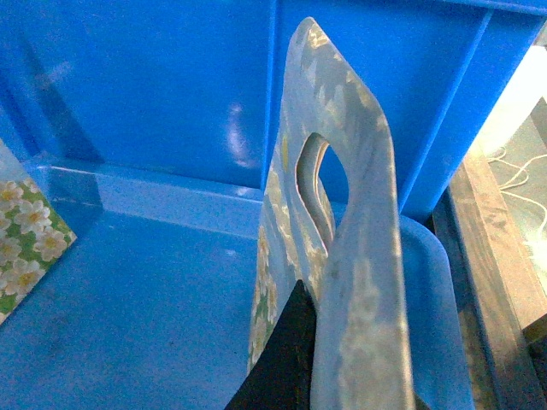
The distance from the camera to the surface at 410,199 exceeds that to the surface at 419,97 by 5.4 cm.
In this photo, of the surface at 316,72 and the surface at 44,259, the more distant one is the surface at 44,259.
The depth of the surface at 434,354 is 17.6 cm.
